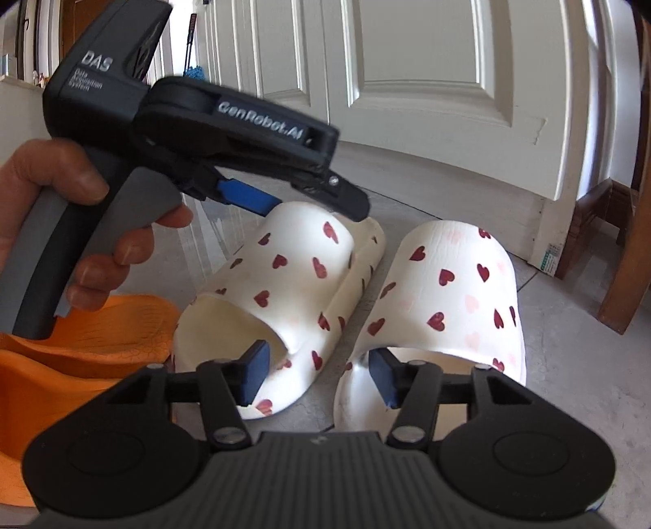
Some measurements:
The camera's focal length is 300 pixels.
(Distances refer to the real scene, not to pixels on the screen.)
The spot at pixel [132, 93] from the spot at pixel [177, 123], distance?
26 millimeters
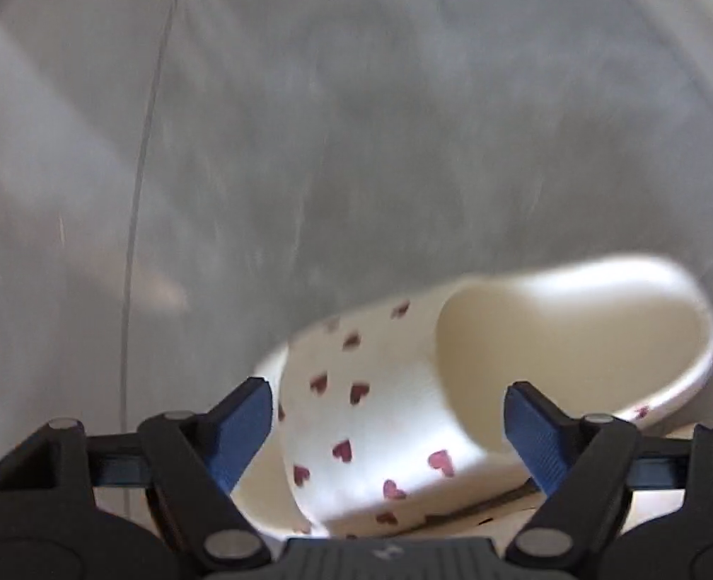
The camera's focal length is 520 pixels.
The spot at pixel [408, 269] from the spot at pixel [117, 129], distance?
342 millimeters
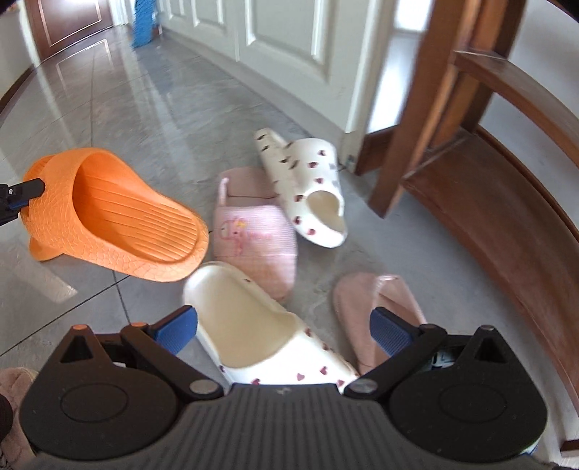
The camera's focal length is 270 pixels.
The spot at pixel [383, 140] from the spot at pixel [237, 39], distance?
427 millimeters
